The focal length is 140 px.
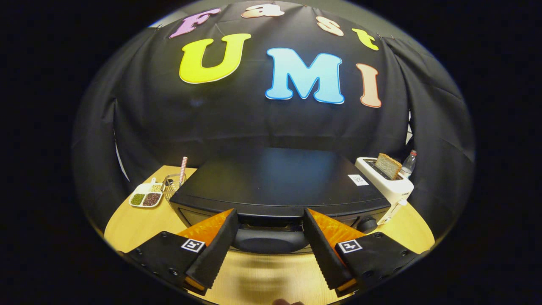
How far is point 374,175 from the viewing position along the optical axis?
28.5cm

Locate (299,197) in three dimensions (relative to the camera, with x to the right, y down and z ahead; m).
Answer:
(0.032, 0.064, 0.169)

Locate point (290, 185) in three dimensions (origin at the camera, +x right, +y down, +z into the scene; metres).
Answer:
(0.023, 0.052, 0.195)

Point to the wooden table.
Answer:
[127, 224]

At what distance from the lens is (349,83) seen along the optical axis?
49.4cm

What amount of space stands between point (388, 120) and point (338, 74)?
1.482 feet

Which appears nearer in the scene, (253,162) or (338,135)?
(253,162)

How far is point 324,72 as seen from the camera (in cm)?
46.8

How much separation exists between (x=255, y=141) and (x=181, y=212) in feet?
1.48

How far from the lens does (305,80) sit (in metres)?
0.48

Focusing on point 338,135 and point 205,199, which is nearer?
point 205,199

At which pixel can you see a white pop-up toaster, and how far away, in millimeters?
(389, 182), 242 millimeters

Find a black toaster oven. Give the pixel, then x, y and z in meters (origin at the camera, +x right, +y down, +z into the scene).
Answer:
(279, 179), at (0.007, 0.045, 0.209)

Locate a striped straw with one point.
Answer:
[182,169]

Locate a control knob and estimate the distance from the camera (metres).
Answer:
(367, 223), 0.140 metres

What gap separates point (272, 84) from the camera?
1.558 feet

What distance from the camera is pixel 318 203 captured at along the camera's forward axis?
6.18 inches

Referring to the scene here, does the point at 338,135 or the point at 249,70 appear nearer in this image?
the point at 249,70

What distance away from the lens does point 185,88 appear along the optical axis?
1.357ft

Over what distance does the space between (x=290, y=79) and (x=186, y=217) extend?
592 mm

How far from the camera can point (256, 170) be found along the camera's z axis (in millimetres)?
235

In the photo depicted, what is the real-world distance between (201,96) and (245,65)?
0.23m

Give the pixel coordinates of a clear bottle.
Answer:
(408, 164)
